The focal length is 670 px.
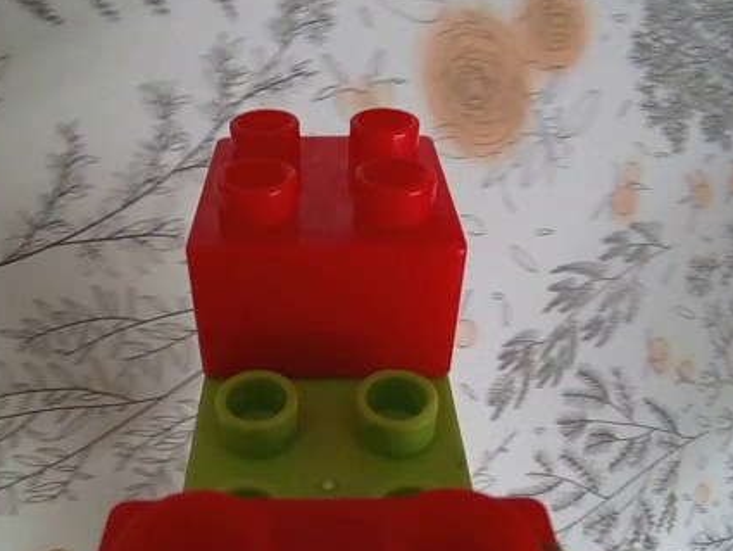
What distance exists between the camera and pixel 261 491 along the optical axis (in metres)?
0.07

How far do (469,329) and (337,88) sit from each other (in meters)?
0.08

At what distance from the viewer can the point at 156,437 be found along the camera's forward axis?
0.524ft

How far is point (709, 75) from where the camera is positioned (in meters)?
0.29

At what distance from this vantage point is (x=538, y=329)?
0.762 ft

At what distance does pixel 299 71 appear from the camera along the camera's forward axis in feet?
0.60

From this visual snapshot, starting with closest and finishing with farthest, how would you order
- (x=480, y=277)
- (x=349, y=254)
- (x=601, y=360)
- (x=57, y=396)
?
(x=349, y=254) < (x=57, y=396) < (x=480, y=277) < (x=601, y=360)

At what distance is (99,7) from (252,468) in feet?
0.42

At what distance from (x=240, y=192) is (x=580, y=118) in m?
0.20

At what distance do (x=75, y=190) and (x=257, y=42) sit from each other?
2.44 inches

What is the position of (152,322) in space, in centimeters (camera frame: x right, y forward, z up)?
(-5.2, 16.0, -1.1)

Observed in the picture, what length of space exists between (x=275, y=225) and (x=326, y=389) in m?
0.02

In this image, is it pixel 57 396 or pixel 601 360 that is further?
pixel 601 360

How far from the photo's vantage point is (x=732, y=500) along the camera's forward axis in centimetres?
29.6

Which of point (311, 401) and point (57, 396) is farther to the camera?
point (57, 396)

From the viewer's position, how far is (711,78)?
0.944 ft

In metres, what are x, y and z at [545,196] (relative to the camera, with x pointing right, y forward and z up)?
(0.060, 0.235, 0.026)

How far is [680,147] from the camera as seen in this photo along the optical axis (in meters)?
0.28

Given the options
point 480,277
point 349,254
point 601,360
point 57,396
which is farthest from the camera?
point 601,360

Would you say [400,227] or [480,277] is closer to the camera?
[400,227]

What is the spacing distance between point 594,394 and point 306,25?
0.528 feet

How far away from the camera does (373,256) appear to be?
0.246 ft

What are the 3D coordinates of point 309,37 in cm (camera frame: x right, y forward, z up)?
(-1.6, 18.6, 6.4)
